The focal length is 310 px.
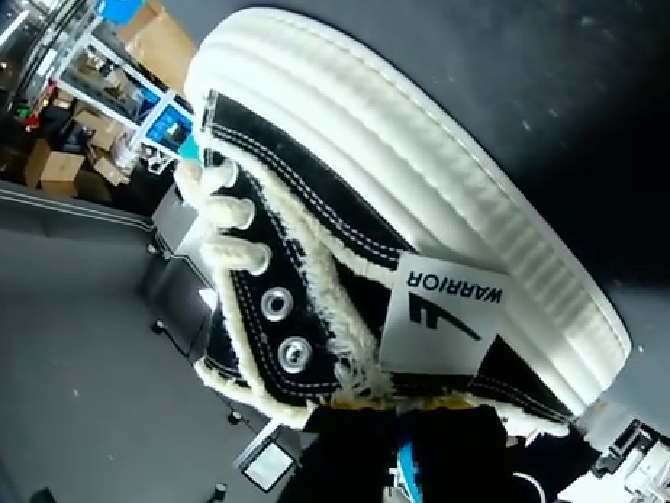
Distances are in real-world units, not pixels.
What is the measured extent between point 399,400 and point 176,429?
4024 mm

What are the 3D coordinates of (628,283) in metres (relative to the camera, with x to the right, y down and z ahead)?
(0.082, 0.009, 0.056)

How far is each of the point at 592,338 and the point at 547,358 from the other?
0.66 inches

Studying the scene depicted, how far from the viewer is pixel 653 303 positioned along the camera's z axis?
4.9cm

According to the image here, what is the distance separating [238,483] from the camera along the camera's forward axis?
2891 mm

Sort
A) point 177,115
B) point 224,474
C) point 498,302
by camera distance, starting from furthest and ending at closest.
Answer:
point 224,474 → point 177,115 → point 498,302

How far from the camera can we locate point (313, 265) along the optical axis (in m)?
0.099

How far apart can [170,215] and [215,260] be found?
4.179 meters

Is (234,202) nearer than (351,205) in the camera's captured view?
No

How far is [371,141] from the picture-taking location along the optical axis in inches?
3.24

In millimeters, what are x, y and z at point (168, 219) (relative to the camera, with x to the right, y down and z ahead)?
(-2250, -427, 3638)

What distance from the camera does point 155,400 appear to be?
294.6 cm

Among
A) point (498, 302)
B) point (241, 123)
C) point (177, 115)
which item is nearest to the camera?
point (498, 302)

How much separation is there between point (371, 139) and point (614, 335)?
0.099m

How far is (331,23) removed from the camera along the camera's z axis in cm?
7.8

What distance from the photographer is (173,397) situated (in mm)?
3188

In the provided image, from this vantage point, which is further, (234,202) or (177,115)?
(177,115)

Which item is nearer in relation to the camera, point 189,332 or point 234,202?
point 234,202

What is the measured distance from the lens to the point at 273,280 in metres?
0.106

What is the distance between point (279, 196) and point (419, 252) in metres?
0.050

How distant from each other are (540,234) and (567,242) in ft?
0.045

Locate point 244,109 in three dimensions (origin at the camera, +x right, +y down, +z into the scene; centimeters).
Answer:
(-3.4, -4.9, 9.7)

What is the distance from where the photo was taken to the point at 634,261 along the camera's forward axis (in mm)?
49
